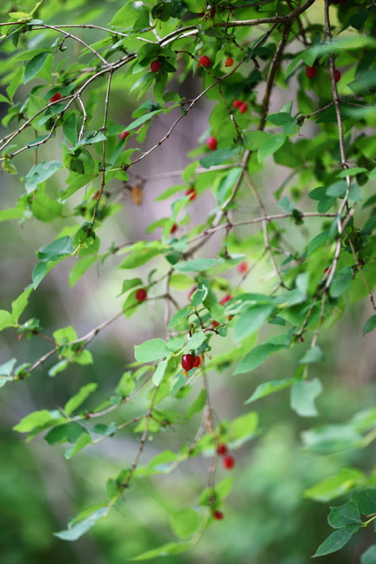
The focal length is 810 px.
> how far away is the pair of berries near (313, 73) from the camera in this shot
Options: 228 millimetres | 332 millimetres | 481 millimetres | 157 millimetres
481 millimetres
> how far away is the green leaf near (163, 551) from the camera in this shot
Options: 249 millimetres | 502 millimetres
502 millimetres
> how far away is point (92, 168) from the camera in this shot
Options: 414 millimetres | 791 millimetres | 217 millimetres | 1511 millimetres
414 millimetres
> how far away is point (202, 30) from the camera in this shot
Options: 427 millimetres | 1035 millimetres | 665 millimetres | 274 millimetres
427 millimetres
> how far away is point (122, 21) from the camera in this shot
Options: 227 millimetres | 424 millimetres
424 millimetres
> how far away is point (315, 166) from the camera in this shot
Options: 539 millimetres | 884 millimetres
539 millimetres
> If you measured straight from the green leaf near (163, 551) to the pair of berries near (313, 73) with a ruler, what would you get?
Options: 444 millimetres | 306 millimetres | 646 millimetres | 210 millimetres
306 millimetres
